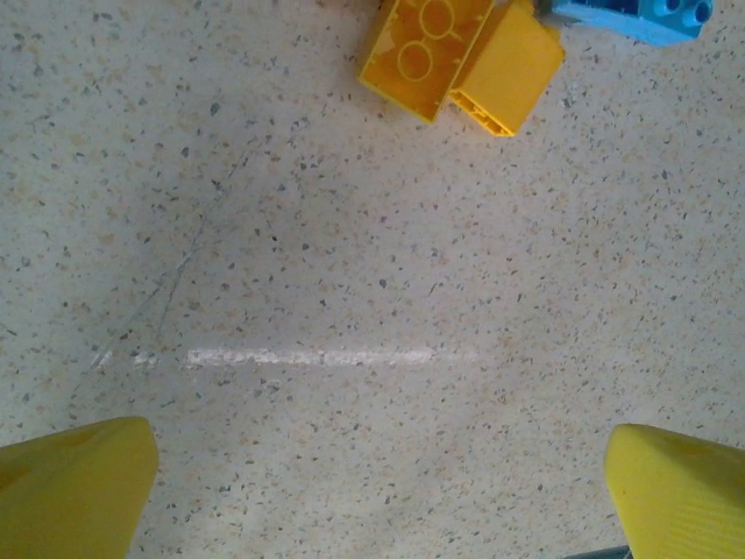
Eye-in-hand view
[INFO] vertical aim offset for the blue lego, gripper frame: up 8.2 cm
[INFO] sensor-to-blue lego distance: 17.8 cm
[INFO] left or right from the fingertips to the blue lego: right
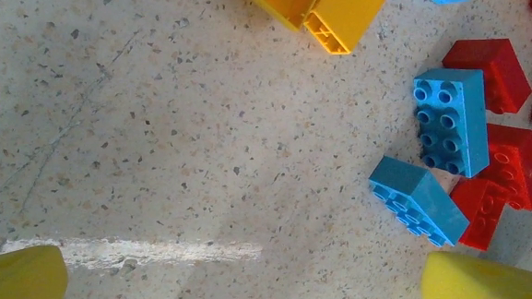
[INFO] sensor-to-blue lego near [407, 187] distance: 20.2 cm
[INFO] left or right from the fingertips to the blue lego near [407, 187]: right
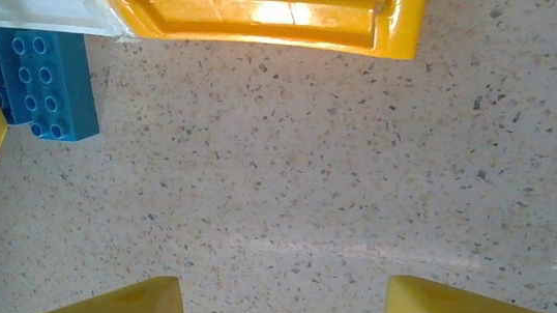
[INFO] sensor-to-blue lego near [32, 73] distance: 22.7 cm
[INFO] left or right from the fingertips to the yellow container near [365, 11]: right
